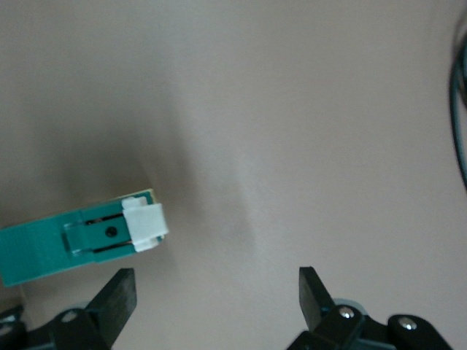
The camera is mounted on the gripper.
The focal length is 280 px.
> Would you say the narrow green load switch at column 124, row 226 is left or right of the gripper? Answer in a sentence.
The lateral correction needed for the narrow green load switch at column 124, row 226 is to the left.
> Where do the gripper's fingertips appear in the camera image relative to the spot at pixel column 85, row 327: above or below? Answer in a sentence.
The gripper's fingertips appear above the spot at pixel column 85, row 327 in the camera image.
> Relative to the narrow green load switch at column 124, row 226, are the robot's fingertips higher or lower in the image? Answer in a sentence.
The robot's fingertips are lower in the image.
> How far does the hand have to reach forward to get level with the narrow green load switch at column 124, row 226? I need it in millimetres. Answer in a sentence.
The remaining forward travel before the fingers are even with the narrow green load switch at column 124, row 226 is 48 millimetres.
